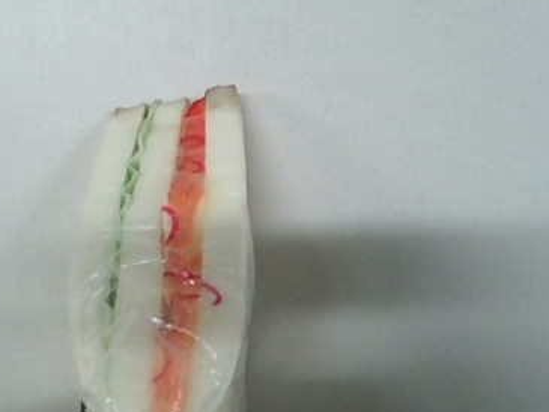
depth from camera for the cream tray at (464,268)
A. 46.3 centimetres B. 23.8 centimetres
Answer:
B. 23.8 centimetres
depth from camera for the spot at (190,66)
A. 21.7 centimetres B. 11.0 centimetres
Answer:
A. 21.7 centimetres
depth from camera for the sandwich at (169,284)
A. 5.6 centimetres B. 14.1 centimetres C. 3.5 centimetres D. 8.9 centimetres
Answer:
B. 14.1 centimetres
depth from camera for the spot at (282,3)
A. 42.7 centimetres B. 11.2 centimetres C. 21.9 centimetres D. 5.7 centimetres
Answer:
C. 21.9 centimetres
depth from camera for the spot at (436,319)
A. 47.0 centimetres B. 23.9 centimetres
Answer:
B. 23.9 centimetres
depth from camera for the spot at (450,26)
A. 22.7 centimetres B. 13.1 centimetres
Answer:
A. 22.7 centimetres
